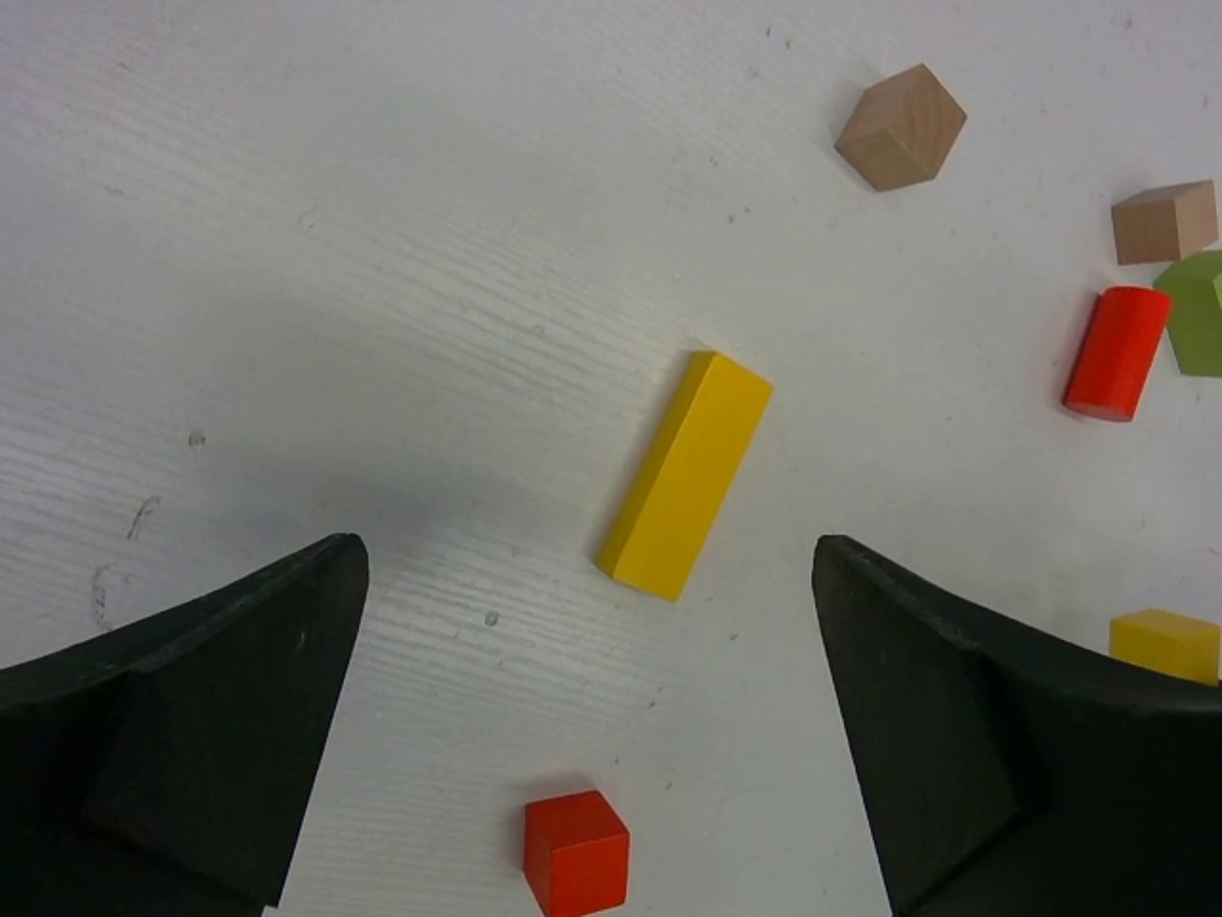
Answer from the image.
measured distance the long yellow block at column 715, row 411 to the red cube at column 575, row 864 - 13.9 centimeters.
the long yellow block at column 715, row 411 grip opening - 2.7 centimeters.
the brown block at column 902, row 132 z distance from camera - 22.6 centimeters.
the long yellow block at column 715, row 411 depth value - 22.6 centimeters.
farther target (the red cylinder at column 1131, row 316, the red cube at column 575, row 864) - The red cylinder.
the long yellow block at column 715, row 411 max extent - 7.4 centimeters.
